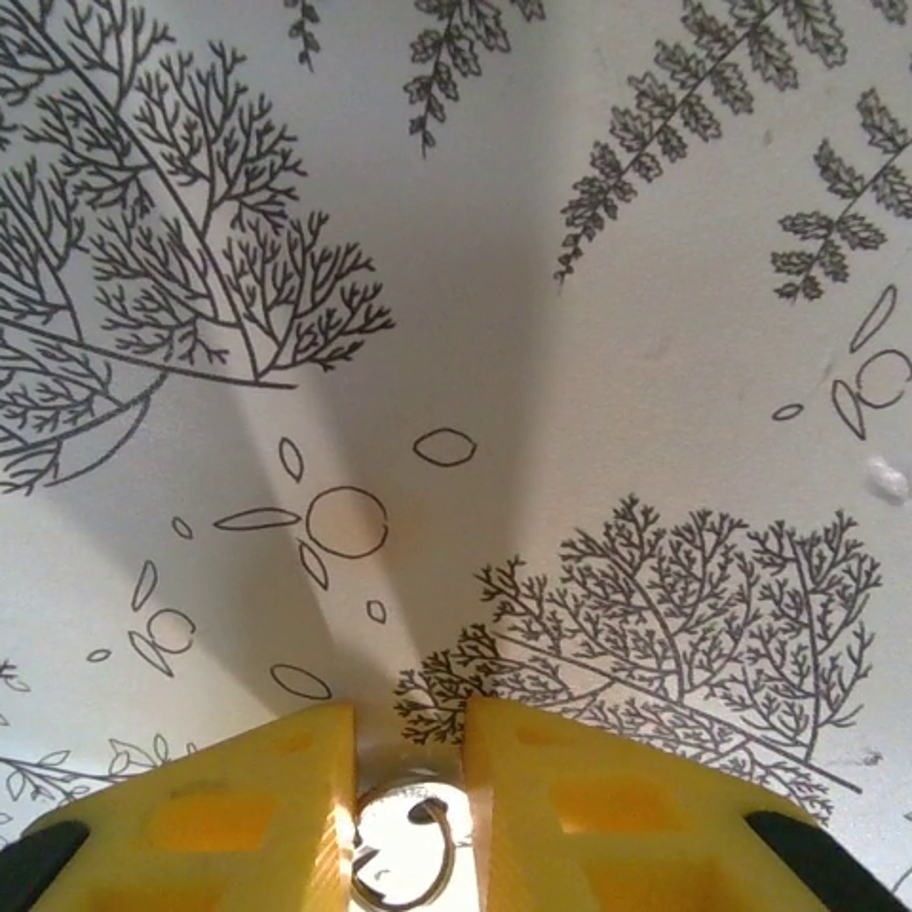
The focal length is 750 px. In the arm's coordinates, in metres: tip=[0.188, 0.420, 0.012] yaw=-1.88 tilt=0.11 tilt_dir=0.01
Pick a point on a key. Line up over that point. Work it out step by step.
Key: at (405, 852)
Spot straight below the gripper: (415, 738)
Offset right in the picture ≈ -0.001 m
Offset up in the picture ≈ -0.018 m
Picture right, in the arm's axes = (cos(yaw), sin(yaw)) = (cos(-1.88), sin(-1.88)) = (-0.304, -0.953)
Picture up, in the arm's axes = (-sin(yaw), cos(yaw)) = (0.953, -0.304)
Move = offset right * picture right + offset up * picture up = -0.001 * (-0.304, -0.953) + (-0.018) * (0.953, -0.304) = (-0.017, 0.006) m
Target = tip + move = (0.188, 0.420) + (-0.017, 0.006) = (0.171, 0.426) m
Distance to move = sqrt((-0.017)^2 + 0.006^2) = 0.018 m
Already lined up (within 0.02 m)? 0.018 < 0.02, so yes
